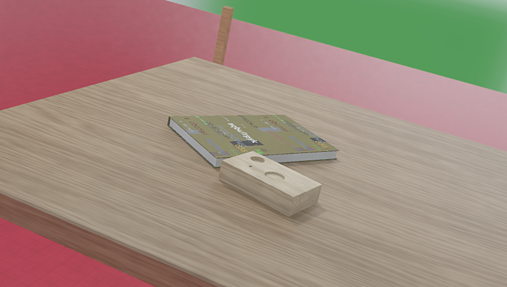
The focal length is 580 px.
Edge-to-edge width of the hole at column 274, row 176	2 cm
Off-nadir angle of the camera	69°
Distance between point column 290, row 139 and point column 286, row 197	20 cm
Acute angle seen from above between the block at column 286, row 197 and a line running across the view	38°
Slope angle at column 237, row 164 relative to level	2°
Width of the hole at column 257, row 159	2 cm
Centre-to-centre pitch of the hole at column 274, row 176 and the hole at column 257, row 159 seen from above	4 cm
